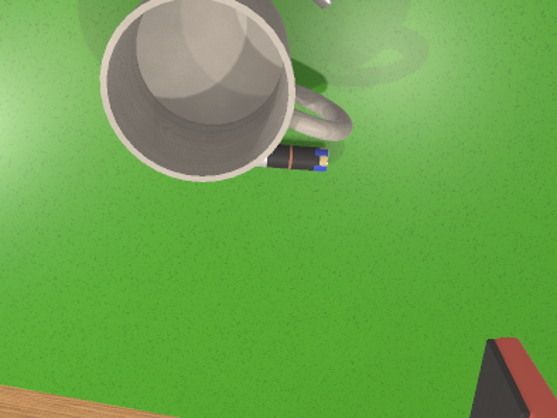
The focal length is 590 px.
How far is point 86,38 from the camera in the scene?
0.329 m

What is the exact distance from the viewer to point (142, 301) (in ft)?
1.359

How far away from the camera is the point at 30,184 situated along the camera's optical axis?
1.211 feet

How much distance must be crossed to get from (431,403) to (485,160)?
209 millimetres

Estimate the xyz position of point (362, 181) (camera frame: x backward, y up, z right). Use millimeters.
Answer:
(-374, 17, 53)

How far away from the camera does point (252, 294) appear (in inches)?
16.28

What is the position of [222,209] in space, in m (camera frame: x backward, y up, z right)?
(-0.381, -0.001, -0.036)

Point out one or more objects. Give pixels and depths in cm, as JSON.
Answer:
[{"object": "mug", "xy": [208, 79], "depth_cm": 33.7}]

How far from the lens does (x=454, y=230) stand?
393mm

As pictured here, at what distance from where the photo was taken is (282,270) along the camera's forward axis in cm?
40.4

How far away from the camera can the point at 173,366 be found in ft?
1.455

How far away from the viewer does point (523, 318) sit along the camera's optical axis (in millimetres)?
429
